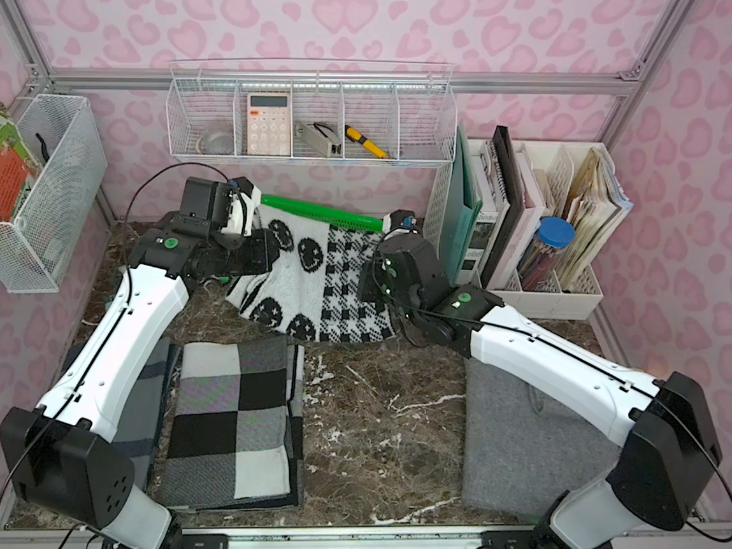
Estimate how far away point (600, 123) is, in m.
1.06
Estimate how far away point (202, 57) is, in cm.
95.3
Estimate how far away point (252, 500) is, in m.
0.80
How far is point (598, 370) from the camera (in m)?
0.48
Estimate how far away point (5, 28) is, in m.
0.86
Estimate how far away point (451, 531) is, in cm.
78.5
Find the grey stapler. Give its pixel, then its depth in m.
(329, 144), 0.909 m
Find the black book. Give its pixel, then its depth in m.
(502, 141), 0.935 m
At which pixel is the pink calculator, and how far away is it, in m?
(269, 113), 0.964 m
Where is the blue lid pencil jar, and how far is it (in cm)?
(538, 270), 98.1 cm
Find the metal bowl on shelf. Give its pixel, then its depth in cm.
(214, 143), 96.3 cm
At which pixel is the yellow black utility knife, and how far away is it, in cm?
(373, 148), 99.5 cm
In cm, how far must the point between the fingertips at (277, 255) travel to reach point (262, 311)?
9.6
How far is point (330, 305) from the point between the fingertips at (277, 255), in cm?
13.4
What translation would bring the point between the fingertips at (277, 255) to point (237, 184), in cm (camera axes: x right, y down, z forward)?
-5.4, -10.7, -8.0
